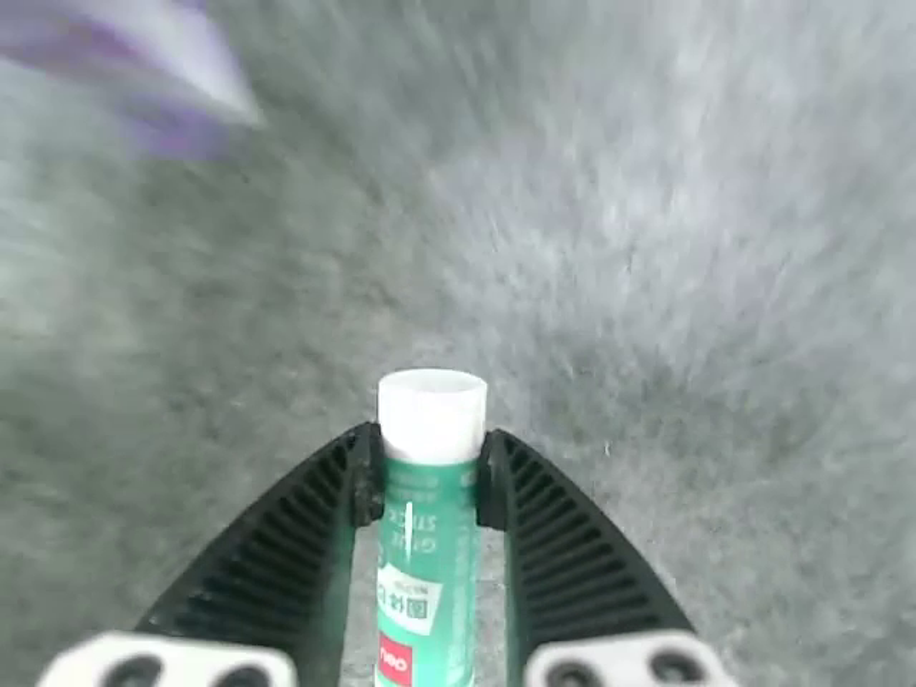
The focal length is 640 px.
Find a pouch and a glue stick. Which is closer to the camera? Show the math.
Pouch: pixel (158, 70), depth ≈ 18.0 cm
Glue stick: pixel (430, 414), depth ≈ 11.9 cm
Depths: 11.9 < 18.0
Closer: glue stick
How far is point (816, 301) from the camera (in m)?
0.188
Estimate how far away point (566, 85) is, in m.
0.183
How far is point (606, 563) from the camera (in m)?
0.093
